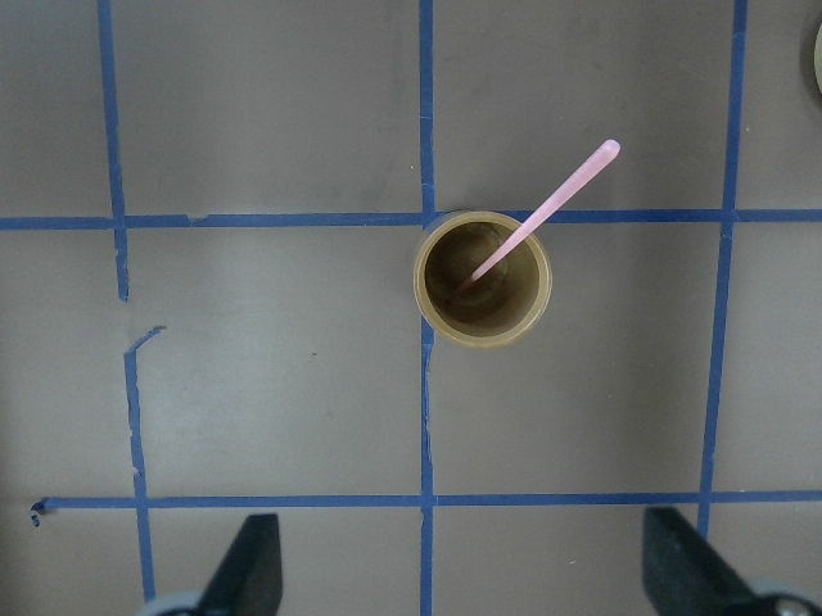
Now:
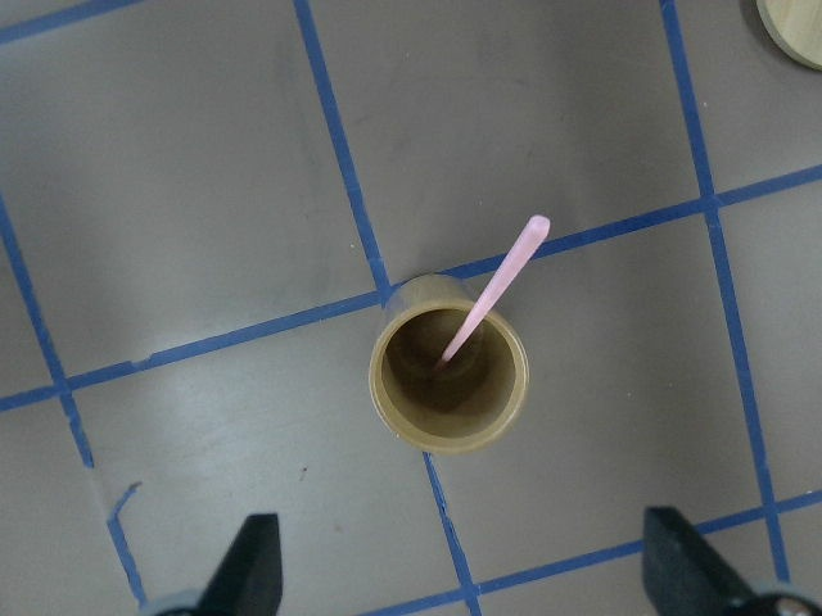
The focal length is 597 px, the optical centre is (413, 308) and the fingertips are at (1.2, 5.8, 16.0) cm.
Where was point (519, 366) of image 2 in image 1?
[543, 288]
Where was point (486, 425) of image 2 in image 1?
[499, 333]
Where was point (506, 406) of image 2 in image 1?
[522, 320]
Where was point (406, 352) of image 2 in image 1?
[435, 271]
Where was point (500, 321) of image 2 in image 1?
[538, 245]
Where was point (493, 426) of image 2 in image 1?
[507, 334]
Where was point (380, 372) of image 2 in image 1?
[423, 264]
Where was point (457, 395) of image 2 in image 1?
[472, 317]
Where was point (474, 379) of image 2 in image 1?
[488, 309]
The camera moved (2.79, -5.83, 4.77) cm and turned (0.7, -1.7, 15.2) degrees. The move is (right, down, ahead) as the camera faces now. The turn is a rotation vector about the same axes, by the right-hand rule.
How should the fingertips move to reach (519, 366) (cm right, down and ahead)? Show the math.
In image 1: (543, 288)
Lens distortion: small
With the camera's turn undone = (543, 288) rotated by (-0.7, 1.7, -15.2) degrees = (552, 259)
Shift in y = 259 − 366 = -107 px
Pixels from centre = 259 − 308 = -49 px
Depth = (focal length × move down − pixels from centre × move ahead) ÷ shift = (597 × (-5.83) − (-49) × 4.77) ÷ (-107) = (-3480.51 − (-233.73)) ÷ (-107) = -3246.78 ÷ (-107) = 30.3 cm
Right of the camera = (x − centre x) × depth ÷ focal length = (519 − 413) × 30.3 ÷ 597 = 5.4 cm
Down from the camera = (y − centre y) × depth ÷ focal length = (366 − 308) × 30.3 ÷ 597 = 2.9 cm
From the fingertips = (right, down, depth) − fingertips = (5.4, 2.9, 30.3) − (1.2, 5.8, 16.0) = (4.2, -2.9, 14.3) cm
Is that point where the fingertips would close? no
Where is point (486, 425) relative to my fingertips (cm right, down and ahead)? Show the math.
In image 1: (499, 333)
Lens distortion: small
With the camera's turn undone = (499, 333) rotated by (-0.7, 1.7, -15.2) degrees = (522, 314)
Shift in y = 314 − 425 = -111 px
Pixels from centre = 314 − 308 = 6 px
Depth = (focal length × move down − pixels from centre × move ahead) ÷ shift = (597 × (-5.83) − 6 × 4.77) ÷ (-111) = (-3480.51 − 28.62) ÷ (-111) = -3509.13 ÷ (-111) = 31.6 cm
Right of the camera = (x − centre x) × depth ÷ focal length = (486 − 413) × 31.6 ÷ 597 = 3.9 cm
Down from the camera = (y − centre y) × depth ÷ focal length = (425 − 308) × 31.6 ÷ 597 = 6.2 cm
From the fingertips = (right, down, depth) − fingertips = (3.9, 6.2, 31.6) − (1.2, 5.8, 16.0) = (2.7, 0.4, 15.6) cm
Is that point where the fingertips would close? no
